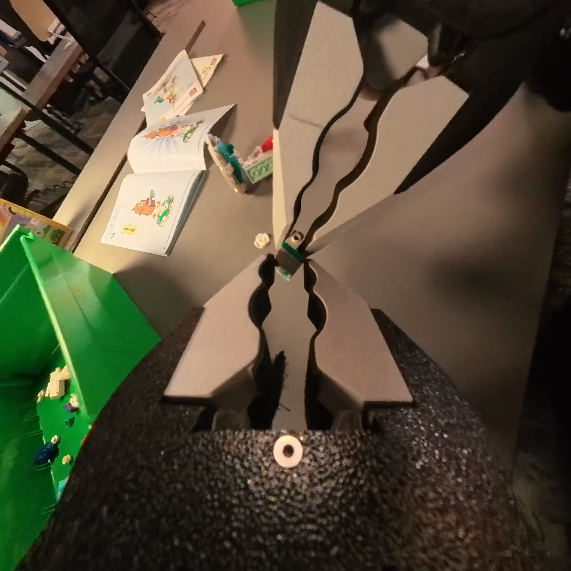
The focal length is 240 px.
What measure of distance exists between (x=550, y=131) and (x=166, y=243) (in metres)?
0.36

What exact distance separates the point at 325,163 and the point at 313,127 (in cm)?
14.8

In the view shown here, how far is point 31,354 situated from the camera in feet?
1.03

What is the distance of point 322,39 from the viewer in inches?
3.46

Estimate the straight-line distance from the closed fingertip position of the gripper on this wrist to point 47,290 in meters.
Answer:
0.18

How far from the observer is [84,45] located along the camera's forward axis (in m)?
1.42

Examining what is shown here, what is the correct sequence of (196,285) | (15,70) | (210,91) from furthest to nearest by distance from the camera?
(15,70), (210,91), (196,285)

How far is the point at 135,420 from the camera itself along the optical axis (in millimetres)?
59

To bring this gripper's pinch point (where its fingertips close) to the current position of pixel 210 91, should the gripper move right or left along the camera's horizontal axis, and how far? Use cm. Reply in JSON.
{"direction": "left", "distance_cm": 12.4}

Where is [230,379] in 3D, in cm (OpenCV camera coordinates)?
(-1.5, 2.7, 6.8)

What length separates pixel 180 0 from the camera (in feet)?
10.71

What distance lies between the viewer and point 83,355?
0.15 m

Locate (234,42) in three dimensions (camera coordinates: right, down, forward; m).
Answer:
(-0.089, -0.424, 0.417)

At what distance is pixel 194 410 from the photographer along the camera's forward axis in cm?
6.1

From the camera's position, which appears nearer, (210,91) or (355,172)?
(355,172)

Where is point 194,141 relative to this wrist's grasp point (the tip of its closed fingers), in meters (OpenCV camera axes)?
(-0.122, -0.177, 0.168)

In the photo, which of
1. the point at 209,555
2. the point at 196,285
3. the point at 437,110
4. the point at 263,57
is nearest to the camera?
the point at 209,555

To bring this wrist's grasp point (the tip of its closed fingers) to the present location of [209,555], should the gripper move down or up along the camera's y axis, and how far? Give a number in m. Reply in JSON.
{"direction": "down", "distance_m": 0.058}

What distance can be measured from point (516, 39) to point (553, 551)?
12.11 inches

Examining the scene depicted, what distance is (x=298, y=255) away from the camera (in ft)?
0.44

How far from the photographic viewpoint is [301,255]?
136mm

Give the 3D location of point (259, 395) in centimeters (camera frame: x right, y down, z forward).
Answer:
(-2.1, 8.6, 18.9)

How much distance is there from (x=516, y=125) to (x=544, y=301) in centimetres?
13.1

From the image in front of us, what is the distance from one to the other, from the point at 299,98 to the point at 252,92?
0.32 m

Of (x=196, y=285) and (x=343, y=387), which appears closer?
(x=343, y=387)

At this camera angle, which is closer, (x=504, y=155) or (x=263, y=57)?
(x=504, y=155)

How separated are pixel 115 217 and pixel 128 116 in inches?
11.93
